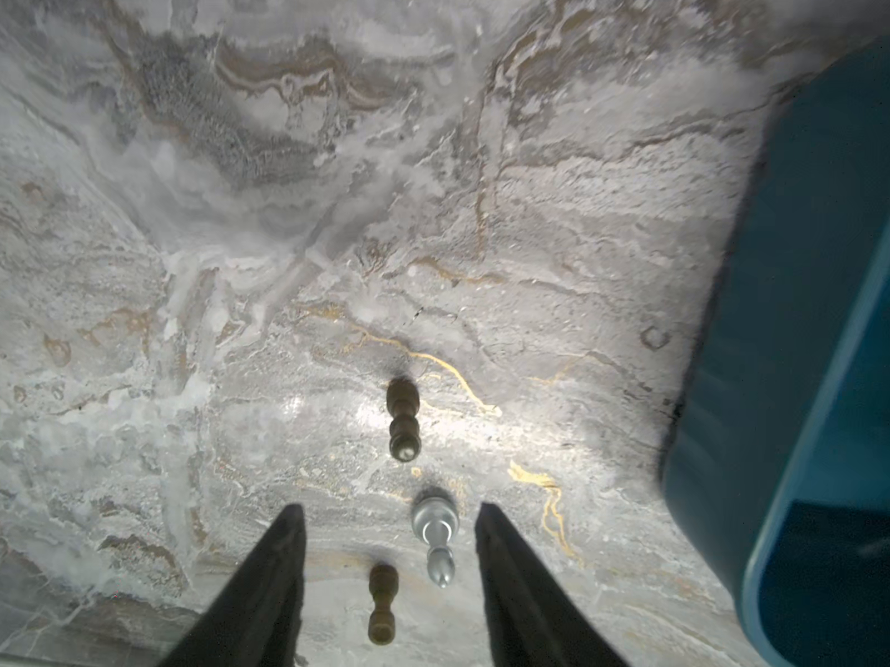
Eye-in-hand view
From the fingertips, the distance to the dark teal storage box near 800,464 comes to 137 millimetres.
